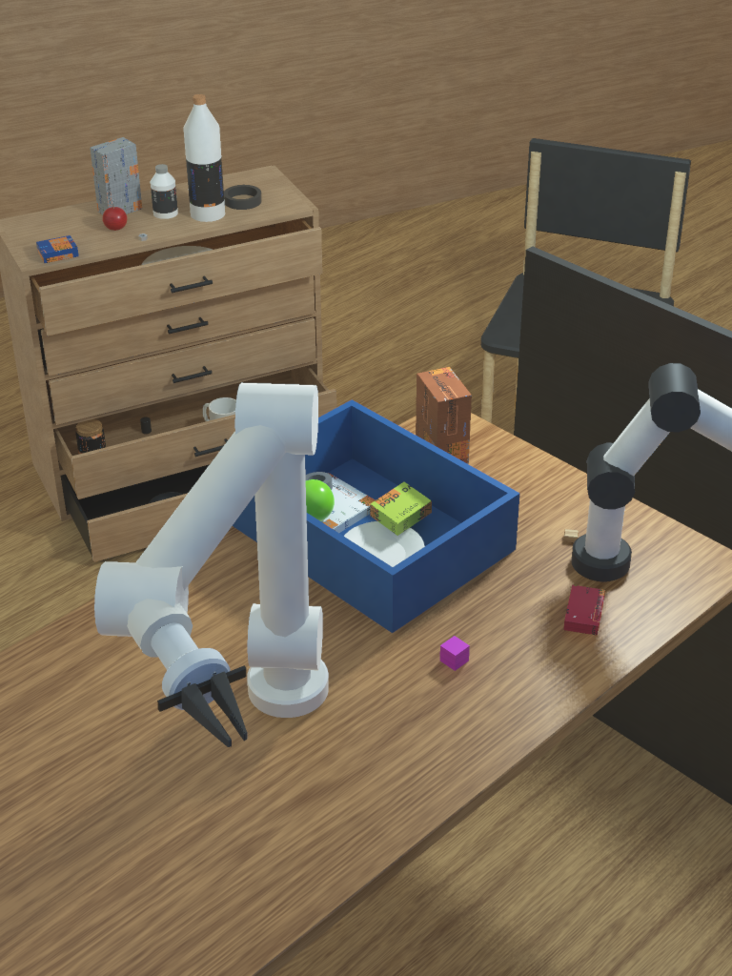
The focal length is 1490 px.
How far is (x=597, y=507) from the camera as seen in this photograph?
94.80 inches

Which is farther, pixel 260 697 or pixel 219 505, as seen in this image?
pixel 260 697

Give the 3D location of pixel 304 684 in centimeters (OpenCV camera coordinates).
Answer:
(-9.2, 29.4, 222.6)

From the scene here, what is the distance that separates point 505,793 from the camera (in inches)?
126.50

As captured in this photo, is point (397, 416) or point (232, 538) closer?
point (232, 538)

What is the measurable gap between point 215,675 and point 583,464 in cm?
145.0

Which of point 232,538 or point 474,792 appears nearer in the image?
point 474,792

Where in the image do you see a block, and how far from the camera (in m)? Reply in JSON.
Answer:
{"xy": [455, 653], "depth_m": 2.285}

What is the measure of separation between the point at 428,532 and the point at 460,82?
122.66 inches

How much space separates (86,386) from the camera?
3780mm

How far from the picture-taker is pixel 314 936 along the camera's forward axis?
6.332 feet

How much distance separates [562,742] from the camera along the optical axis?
3.332 meters

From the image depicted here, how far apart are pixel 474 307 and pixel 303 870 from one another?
314.5 cm

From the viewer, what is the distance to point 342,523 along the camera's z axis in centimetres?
256.9

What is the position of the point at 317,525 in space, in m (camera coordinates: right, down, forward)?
(-0.078, 0.061, 2.400)

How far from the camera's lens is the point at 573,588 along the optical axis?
7.953ft

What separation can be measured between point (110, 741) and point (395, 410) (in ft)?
7.725

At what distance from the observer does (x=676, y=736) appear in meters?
3.218
